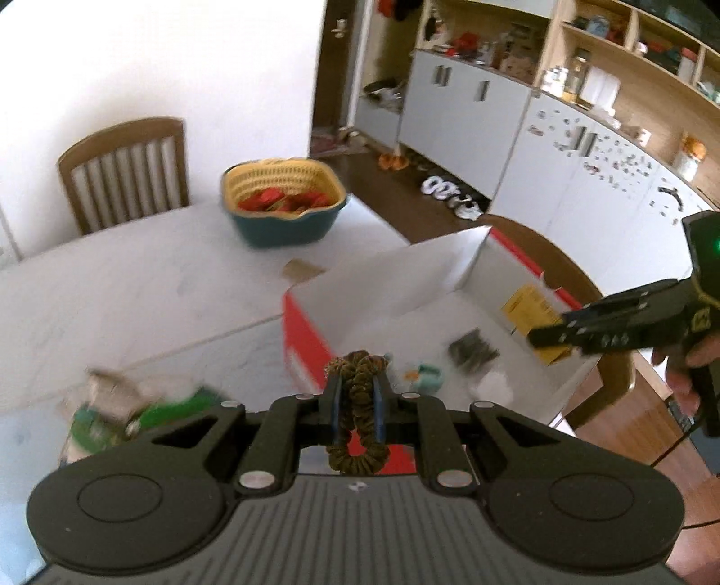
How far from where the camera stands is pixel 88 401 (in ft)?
0.76

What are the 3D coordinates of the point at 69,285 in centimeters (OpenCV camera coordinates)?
(-43.5, -2.1, 37.0)

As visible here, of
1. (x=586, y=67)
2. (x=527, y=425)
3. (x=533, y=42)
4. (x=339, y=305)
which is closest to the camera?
(x=527, y=425)

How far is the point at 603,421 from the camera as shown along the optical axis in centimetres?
120.4

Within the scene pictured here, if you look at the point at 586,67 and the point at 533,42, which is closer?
the point at 586,67

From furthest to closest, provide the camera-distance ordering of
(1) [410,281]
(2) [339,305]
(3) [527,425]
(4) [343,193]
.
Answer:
1. (4) [343,193]
2. (1) [410,281]
3. (2) [339,305]
4. (3) [527,425]

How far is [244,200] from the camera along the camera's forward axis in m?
0.51

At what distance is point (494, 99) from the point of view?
1.69 meters

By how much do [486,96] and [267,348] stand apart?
209.9 centimetres

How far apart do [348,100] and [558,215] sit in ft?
7.09

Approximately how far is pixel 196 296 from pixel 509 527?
42.9 centimetres

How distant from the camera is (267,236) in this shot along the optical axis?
443 mm

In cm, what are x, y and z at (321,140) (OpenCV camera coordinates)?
(-31.6, -141.1, 275.5)

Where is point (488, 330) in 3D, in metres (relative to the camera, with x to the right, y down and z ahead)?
(0.178, 0.043, 0.430)

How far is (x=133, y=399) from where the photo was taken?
0.859 ft

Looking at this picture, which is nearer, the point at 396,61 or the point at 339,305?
the point at 339,305

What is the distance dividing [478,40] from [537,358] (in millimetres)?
2559

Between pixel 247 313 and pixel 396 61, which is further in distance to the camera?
pixel 396 61

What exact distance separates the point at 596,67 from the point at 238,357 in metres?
2.29

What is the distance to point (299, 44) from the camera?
971mm

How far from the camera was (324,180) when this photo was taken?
1.715 feet

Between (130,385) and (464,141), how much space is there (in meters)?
2.29

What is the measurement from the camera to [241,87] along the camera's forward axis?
98.7 cm
